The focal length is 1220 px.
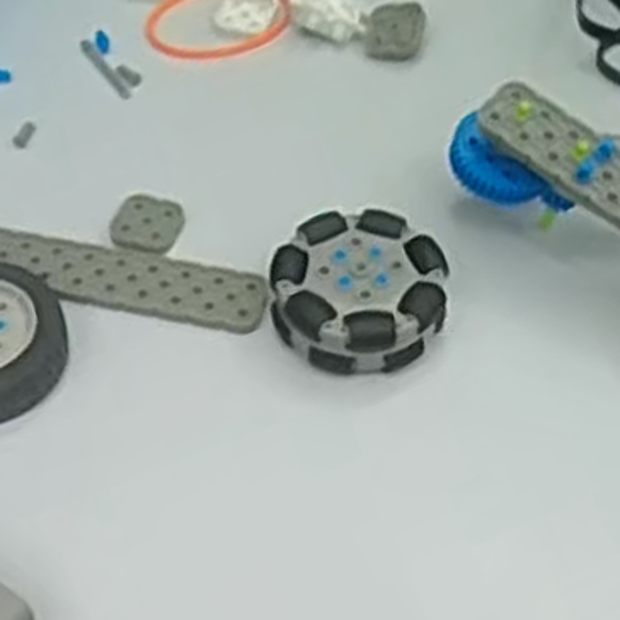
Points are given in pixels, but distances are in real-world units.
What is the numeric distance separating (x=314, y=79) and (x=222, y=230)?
0.099 m

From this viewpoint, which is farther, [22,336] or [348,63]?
[348,63]

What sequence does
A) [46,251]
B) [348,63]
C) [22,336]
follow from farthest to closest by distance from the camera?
[348,63], [46,251], [22,336]

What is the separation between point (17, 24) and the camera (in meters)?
0.551

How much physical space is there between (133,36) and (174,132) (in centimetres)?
6.7

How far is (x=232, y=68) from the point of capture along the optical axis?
0.536m

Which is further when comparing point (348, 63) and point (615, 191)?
point (348, 63)

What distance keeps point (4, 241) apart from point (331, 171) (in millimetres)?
130

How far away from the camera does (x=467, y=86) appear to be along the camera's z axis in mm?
520

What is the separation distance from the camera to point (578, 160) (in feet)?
1.415

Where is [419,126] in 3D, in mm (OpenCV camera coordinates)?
(45, -75, 506)

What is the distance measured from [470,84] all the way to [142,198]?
5.88 inches

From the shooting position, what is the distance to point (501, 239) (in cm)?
47.0

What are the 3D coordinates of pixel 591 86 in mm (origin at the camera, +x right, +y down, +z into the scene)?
(123, -97, 541)

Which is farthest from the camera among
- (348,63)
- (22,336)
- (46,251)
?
(348,63)

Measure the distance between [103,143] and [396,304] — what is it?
155 millimetres

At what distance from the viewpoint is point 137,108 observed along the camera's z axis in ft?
1.691

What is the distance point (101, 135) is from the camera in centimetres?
50.5

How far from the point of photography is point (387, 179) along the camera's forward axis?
0.484 metres

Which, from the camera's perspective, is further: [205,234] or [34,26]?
[34,26]

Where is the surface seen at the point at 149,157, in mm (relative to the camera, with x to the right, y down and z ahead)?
(-65, -61, 494)

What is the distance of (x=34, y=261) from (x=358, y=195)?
127mm

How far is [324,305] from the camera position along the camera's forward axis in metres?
0.419
